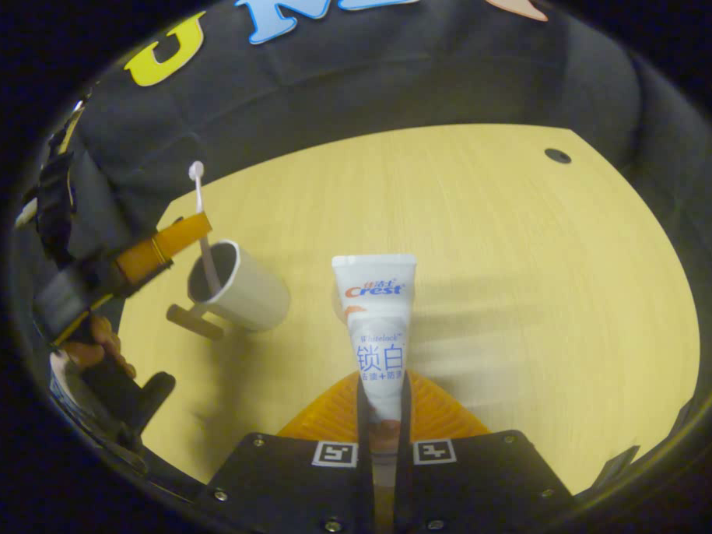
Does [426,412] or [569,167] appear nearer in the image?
[426,412]

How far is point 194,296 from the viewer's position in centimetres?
19.2

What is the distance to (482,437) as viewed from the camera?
0.202 ft

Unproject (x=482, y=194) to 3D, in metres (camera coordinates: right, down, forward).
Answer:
(0.164, -0.114, 0.298)

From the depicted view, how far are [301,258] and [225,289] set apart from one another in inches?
5.37

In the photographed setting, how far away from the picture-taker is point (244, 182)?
0.528 metres

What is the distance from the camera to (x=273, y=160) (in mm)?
552

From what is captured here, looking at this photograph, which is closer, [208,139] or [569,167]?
[569,167]

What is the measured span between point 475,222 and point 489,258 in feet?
0.192

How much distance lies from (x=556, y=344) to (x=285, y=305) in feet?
0.921

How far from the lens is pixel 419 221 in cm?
29.8

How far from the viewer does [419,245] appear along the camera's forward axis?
27.6 centimetres

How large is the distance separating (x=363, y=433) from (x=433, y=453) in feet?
0.105

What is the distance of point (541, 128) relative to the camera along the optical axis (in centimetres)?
37.3

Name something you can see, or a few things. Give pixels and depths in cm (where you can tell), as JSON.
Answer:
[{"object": "cup", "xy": [241, 287], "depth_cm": 20.3}, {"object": "toothbrush", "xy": [198, 198]}, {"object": "counter", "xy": [506, 260], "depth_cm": 23.5}, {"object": "toothpaste", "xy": [377, 329], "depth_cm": 11.7}]

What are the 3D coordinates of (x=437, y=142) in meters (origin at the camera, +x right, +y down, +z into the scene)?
(0.143, -0.264, 0.406)

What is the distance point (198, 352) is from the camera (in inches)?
10.84

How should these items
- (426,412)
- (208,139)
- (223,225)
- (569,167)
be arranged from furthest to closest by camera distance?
1. (208,139)
2. (223,225)
3. (569,167)
4. (426,412)
